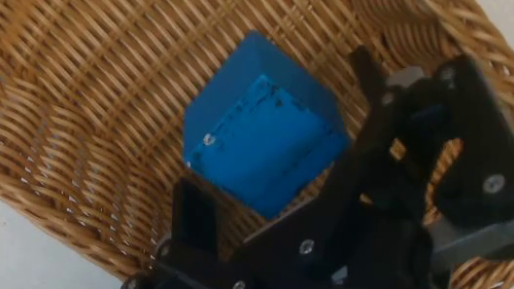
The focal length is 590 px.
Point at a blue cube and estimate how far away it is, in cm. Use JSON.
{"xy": [264, 131], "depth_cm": 23.7}
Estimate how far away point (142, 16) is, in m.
0.26
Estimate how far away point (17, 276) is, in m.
0.36
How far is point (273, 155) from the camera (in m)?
0.24
